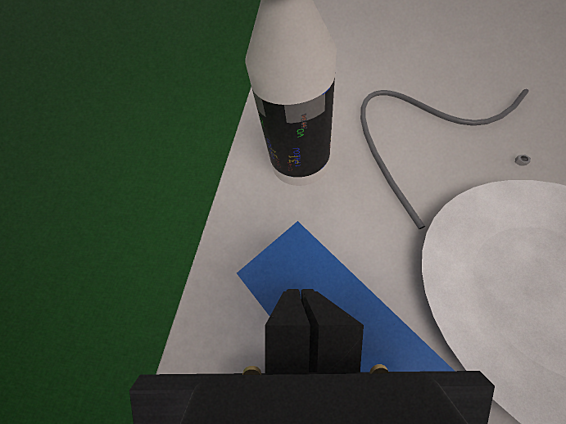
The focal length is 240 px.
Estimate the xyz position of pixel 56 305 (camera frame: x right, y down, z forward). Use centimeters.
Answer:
(-80.7, 33.6, 87.1)

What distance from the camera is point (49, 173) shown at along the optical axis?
3.957 ft

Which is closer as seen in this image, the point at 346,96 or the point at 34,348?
the point at 346,96

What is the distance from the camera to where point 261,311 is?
199 mm

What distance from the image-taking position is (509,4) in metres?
0.363

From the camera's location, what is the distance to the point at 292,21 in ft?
0.449

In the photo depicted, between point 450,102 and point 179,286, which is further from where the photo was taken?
point 179,286

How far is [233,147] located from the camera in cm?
29.2

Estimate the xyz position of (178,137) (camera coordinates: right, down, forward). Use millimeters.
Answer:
(-520, -374, 1213)

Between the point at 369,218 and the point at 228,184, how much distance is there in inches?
5.96

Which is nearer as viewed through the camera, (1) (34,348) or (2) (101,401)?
(2) (101,401)

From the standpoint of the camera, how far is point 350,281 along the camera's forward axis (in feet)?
0.422

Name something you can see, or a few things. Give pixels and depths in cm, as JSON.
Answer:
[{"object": "bottle", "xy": [293, 84], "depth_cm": 15.4}, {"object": "nut", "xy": [522, 160], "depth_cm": 23.4}, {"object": "plate", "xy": [513, 295], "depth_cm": 17.8}]

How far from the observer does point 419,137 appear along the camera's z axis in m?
0.264

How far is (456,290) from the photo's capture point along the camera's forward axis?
17.9 centimetres

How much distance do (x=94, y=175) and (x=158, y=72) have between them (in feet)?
2.619

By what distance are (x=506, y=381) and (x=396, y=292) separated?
0.078 meters

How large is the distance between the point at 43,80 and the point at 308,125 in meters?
2.342
